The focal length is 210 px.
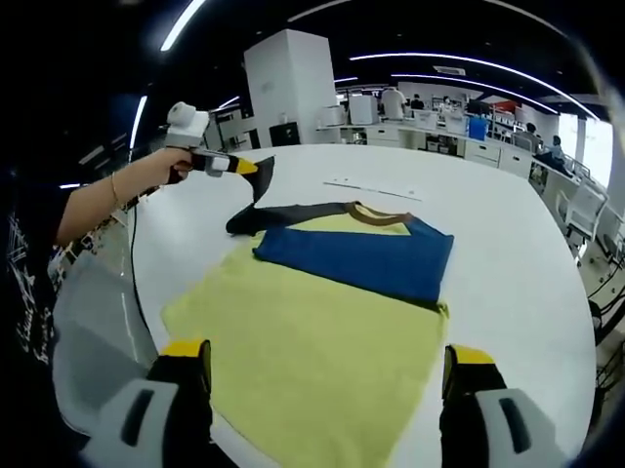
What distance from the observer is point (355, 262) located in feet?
0.97

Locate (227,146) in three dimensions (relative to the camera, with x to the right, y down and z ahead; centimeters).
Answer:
(-313.7, -336.4, 558.9)

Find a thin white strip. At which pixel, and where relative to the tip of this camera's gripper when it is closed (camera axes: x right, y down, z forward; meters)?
(376, 192), offset (0.125, -0.201, 0.372)

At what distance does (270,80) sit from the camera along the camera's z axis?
7.210 ft

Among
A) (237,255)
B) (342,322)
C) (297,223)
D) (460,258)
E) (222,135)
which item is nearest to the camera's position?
(342,322)

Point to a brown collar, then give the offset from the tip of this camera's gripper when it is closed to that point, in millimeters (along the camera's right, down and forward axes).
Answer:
(376, 216), offset (94, -119, 265)

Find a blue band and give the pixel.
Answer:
(361, 258)

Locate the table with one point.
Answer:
(508, 263)

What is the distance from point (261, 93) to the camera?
7.867 feet

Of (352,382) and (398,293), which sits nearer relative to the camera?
(352,382)

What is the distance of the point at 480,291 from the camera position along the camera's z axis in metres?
0.22

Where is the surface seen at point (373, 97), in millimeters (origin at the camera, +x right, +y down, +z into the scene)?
(615, -1852, 1957)

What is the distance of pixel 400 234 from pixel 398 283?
0.12 m

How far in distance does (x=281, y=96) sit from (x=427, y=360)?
3.23 meters

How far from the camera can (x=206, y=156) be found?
0.26 meters

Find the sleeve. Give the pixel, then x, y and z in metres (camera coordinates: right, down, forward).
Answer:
(255, 210), at (-0.168, -0.098, 0.486)

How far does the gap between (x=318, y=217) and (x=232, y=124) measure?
6776 mm

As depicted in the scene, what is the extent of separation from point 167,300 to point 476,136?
2639mm

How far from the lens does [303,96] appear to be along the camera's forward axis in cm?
230.4

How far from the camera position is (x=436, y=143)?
12.457 ft

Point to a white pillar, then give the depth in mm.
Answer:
(288, 89), 2197 mm

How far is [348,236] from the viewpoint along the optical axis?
0.35 m

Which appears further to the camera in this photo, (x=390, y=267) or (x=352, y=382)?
(x=390, y=267)
